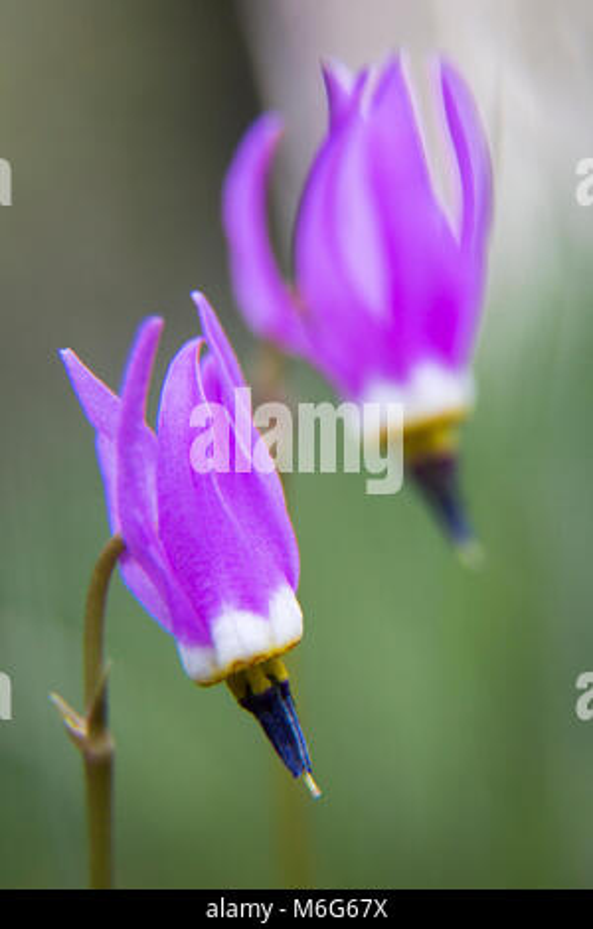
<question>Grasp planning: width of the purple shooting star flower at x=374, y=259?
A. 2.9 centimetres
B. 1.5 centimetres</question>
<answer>B</answer>
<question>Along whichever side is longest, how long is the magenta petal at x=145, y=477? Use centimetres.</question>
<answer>1.4 centimetres</answer>
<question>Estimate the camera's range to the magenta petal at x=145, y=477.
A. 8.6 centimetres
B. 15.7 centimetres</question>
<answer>A</answer>
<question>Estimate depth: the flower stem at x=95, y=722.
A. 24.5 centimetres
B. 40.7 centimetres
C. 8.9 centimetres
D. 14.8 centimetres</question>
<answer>C</answer>
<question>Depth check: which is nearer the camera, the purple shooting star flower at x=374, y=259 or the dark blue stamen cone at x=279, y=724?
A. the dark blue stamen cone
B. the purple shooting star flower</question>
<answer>A</answer>
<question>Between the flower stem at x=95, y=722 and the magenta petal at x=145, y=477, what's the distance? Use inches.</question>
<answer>0.5 inches</answer>
